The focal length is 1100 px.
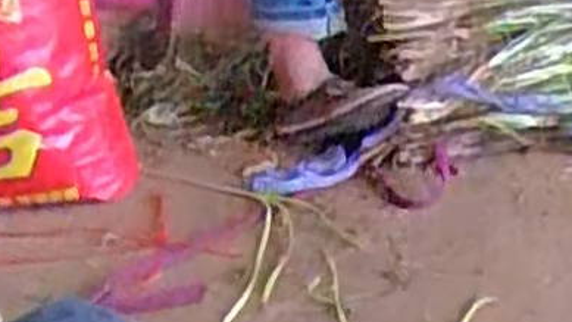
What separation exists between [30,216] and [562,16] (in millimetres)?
784

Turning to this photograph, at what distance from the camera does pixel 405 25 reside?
1.586 metres

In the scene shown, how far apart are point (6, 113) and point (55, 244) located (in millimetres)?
180

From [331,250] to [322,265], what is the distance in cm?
3.6

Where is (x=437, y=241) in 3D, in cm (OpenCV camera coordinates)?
(18.4, 9.8, 133.0)

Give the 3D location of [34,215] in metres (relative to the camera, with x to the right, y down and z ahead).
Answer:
(-0.331, 0.072, 1.468)

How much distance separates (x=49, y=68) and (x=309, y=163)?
1.268 feet

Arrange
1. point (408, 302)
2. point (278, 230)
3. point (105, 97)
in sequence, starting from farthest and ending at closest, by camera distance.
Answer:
point (105, 97) → point (278, 230) → point (408, 302)

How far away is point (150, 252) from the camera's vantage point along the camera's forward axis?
4.552 feet

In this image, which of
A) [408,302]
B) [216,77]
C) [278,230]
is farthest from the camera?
[216,77]

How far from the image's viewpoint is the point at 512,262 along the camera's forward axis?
1.263 meters

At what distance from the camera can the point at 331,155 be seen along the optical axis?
160.4 cm

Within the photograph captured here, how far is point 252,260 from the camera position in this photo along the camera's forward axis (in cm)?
131.6

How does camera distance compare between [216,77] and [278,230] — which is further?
[216,77]

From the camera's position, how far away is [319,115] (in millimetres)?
1617

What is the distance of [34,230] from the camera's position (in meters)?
1.460

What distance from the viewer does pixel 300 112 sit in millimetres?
1658

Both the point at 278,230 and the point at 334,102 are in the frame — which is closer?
the point at 278,230

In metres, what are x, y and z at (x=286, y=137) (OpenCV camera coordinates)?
(0.000, -0.036, 1.669)

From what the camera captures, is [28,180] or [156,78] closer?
[28,180]

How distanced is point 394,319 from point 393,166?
413 millimetres

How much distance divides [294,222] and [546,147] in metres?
0.380

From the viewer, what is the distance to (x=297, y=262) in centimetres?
130.2
